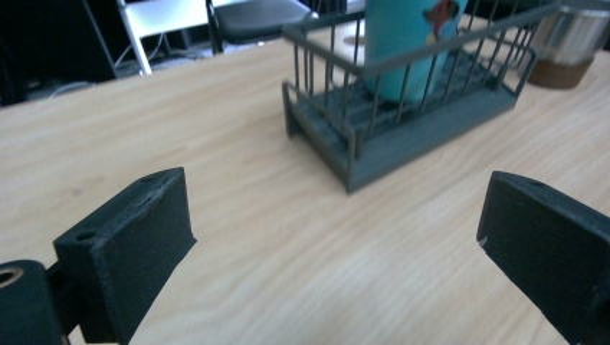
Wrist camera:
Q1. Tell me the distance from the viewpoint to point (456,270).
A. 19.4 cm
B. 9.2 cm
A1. A.

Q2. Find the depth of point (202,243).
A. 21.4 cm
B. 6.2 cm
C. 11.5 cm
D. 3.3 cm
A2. A.

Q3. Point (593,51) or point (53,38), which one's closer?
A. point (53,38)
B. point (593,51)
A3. B.

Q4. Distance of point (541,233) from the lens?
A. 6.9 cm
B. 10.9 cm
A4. A.

